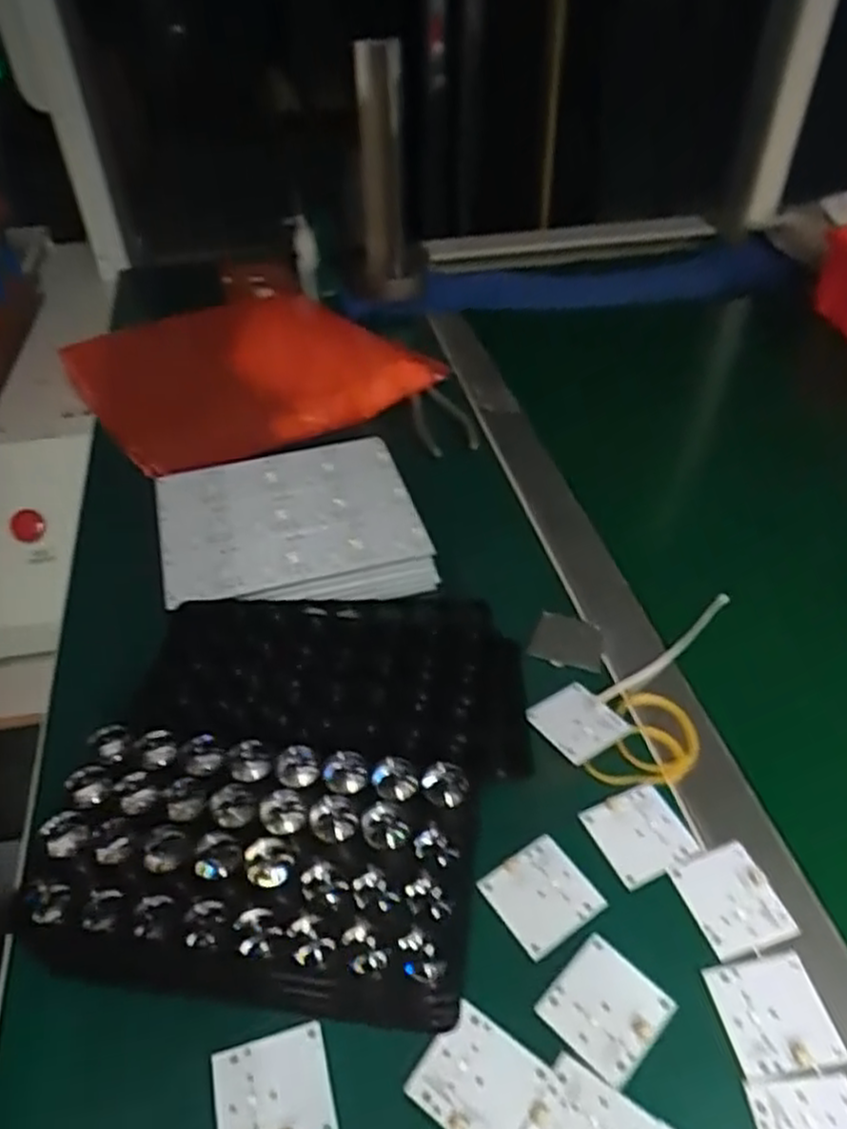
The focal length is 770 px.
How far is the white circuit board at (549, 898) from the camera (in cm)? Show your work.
Edges: (511, 856), (572, 935)
Actual span ≈ 5.1 cm
Span in the image = √((572 − 511)² + (935 − 856)²) = 100 px
Distance = focal length × actual span ÷ span in the image = 770 × 5.1 ÷ 100 = 39.3 cm
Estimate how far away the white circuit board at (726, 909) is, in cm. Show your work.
Edges: (704, 852), (763, 950)
Actual span ≈ 5.7 cm
Span in the image = √((763 − 704)² + (950 − 852)²) = 114 px
Distance = focal length × actual span ÷ span in the image = 770 × 5.7 ÷ 114 = 38.5 cm
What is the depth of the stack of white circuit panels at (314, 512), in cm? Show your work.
Edges: (158, 537), (419, 516)
Actual span ≈ 19.2 cm
Span in the image = √((419 − 158)² + (537 − 516)²) = 262 px
Distance = focal length × actual span ÷ span in the image = 770 × 19.2 ÷ 262 = 56.4 cm
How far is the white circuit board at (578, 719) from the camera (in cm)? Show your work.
Edges: (548, 697), (605, 751)
Actual span ≈ 4.7 cm
Span in the image = √((605 − 548)² + (751 − 697)²) = 79 px
Distance = focal length × actual span ÷ span in the image = 770 × 4.7 ÷ 79 = 45.8 cm
